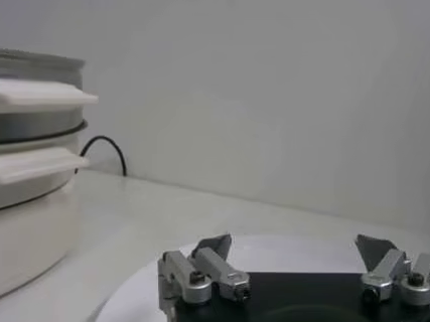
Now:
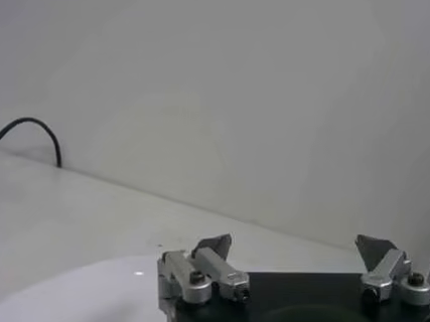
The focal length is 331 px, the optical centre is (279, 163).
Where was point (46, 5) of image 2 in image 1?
[102, 37]
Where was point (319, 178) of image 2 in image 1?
[355, 162]
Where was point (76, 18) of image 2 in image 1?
[127, 45]
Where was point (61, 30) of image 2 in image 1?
[116, 57]
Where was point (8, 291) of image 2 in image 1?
[126, 271]
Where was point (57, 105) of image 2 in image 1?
[119, 122]
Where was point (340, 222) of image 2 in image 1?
[378, 200]
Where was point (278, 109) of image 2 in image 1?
[312, 104]
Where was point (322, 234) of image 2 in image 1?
[363, 212]
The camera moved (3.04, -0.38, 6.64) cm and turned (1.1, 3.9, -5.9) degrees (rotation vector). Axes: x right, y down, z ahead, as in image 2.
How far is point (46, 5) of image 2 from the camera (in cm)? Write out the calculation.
Match in image 1: (102, 37)
Lens distortion: small
Without the rotation = (102, 37) rotated by (-1.1, -3.9, 5.9) degrees = (88, 20)
Disparity in x = 88 - 46 = 42 px
Pixels from centre = 88 - 279 = -191 px
Depth = (focal length · move right - pixels from centre · move ahead) / disparity = (331 · 3.04 - (-191) · 6.64) / 42 = (1006.24 - (-1268.24)) / 42 = 2274.48 / 42 = 54.2 cm
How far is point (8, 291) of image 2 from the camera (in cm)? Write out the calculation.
Match in image 1: (126, 271)
Lens distortion: small
Without the rotation = (126, 271) rotated by (-1.1, -3.9, 5.9) degrees = (85, 264)
Disparity in x = 85 - 8 = 77 px
Pixels from centre = 85 - 279 = -194 px
Depth = (focal length · move right - pixels from centre · move ahead) / disparity = (331 · 3.04 - (-194) · 6.64) / 77 = (1006.24 - (-1288.16)) / 77 = 2294.4 / 77 = 29.8 cm
